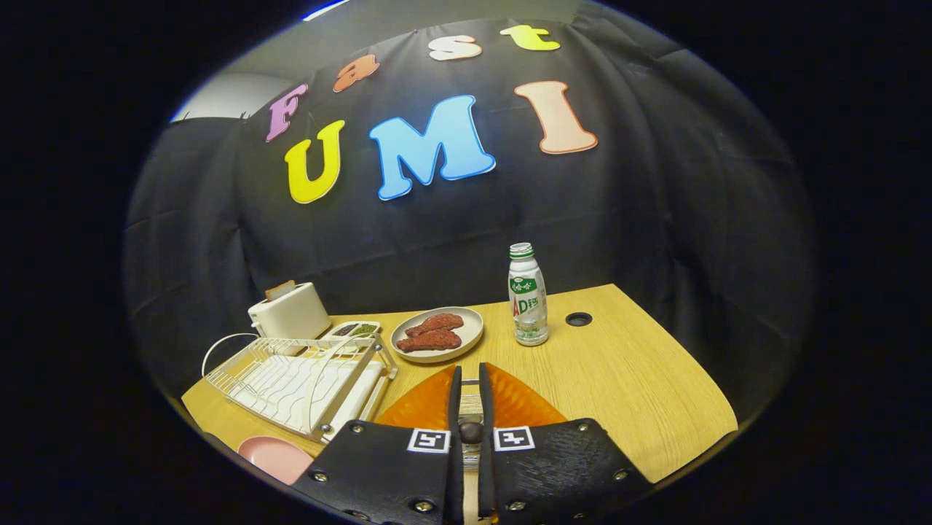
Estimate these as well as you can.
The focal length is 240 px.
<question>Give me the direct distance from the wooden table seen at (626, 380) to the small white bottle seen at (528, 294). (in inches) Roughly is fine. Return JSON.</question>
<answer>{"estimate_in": 8}</answer>
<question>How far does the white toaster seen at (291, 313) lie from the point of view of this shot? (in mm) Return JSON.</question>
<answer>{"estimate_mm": 478}</answer>
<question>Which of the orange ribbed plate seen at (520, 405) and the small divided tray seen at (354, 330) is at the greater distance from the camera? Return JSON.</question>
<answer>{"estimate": "small divided tray"}</answer>
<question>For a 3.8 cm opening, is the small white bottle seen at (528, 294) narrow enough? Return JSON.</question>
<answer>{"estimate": false}</answer>
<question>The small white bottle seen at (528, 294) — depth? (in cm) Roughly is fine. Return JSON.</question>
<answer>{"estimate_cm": 36}</answer>
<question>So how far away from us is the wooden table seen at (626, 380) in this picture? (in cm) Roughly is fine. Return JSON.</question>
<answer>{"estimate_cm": 24}</answer>
